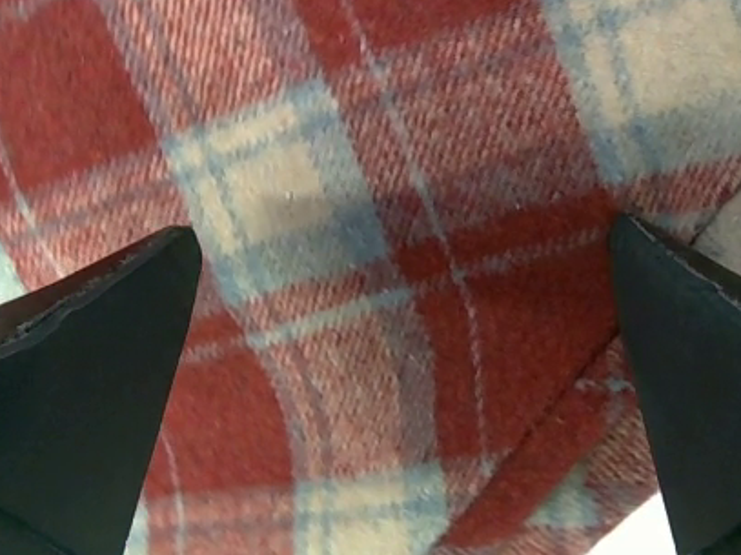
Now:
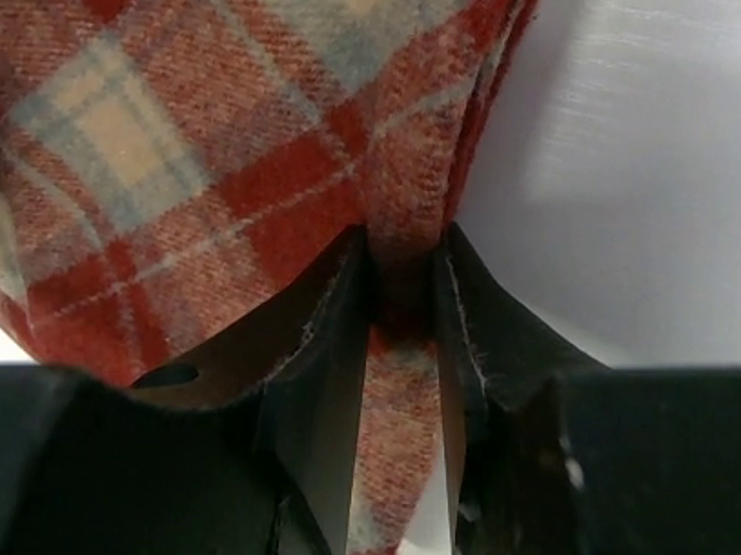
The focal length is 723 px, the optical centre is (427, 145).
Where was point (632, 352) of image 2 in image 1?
out of view
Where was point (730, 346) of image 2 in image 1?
out of view
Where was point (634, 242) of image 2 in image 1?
out of view
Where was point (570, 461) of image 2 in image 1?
on the gripper
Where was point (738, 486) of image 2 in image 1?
on the gripper
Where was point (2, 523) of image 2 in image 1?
on the gripper
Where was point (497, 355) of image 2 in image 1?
on the gripper
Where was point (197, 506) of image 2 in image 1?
on the gripper
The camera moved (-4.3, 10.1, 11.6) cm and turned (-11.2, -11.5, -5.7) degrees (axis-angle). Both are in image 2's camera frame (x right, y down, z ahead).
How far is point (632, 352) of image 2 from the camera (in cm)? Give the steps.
Match in image 1: out of view, so can't triangulate
Depth ≈ 13.2 cm
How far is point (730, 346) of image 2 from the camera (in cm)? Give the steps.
Match in image 1: out of view, so can't triangulate
Depth ≈ 12.3 cm
